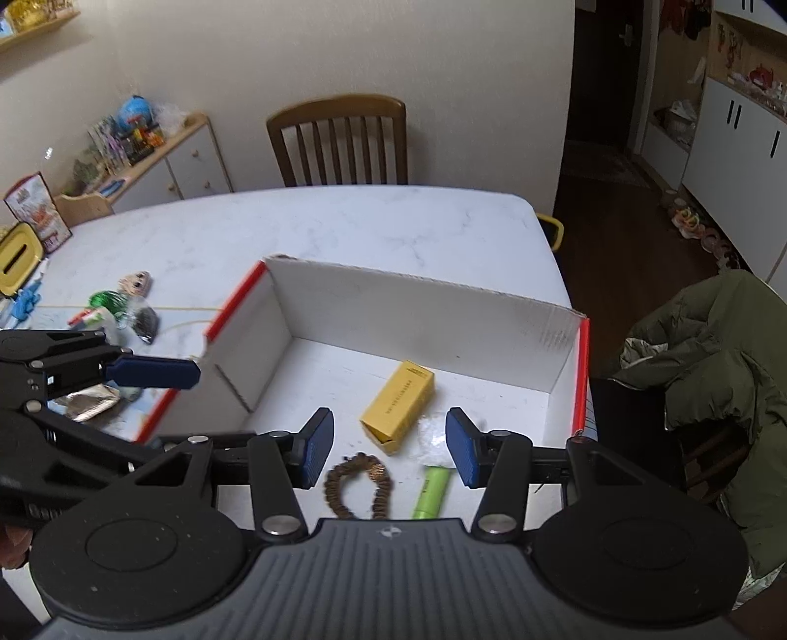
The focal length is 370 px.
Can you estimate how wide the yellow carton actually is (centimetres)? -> 4.1 cm
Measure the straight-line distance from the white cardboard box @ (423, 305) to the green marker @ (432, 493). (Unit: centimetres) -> 14.7 cm
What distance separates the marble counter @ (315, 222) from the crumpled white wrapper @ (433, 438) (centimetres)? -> 38.5 cm
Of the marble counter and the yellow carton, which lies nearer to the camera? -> the yellow carton
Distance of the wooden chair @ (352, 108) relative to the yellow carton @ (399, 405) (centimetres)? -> 100.7 cm
